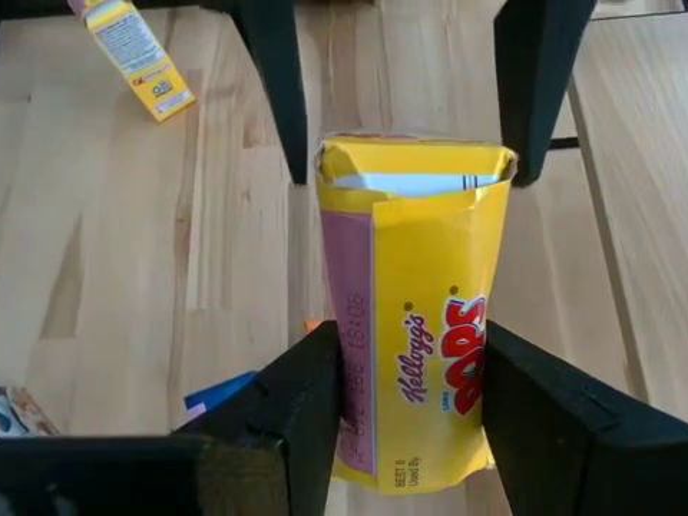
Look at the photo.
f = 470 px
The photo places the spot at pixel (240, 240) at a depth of 41.9 centimeters.
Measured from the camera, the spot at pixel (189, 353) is 39.2 centimeters away.
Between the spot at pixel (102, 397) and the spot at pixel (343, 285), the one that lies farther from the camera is the spot at pixel (102, 397).
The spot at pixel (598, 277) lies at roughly 37.8 centimeters from the camera.
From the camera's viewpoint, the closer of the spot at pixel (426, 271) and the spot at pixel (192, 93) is the spot at pixel (426, 271).
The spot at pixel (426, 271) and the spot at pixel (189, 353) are 34.7 centimeters apart.
